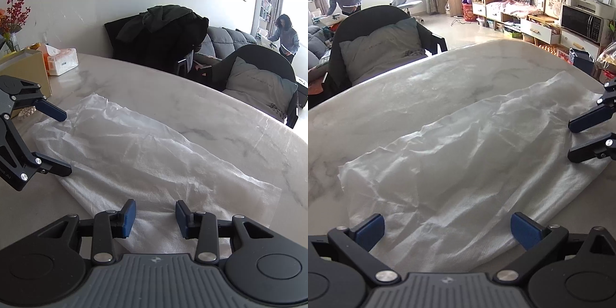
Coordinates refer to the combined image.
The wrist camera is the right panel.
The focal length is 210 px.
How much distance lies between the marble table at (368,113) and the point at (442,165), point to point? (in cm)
Estimated: 16.1 cm.
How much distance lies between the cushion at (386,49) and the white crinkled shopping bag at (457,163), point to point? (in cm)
Estimated: 86.7 cm.
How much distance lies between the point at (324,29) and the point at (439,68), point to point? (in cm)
Estimated: 314.6 cm.
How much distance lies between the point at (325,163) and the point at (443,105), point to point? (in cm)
Estimated: 16.9 cm.
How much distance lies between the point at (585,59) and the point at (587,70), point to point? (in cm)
Estimated: 10.0 cm.
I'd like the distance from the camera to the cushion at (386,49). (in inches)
I'd say 32.0 in.
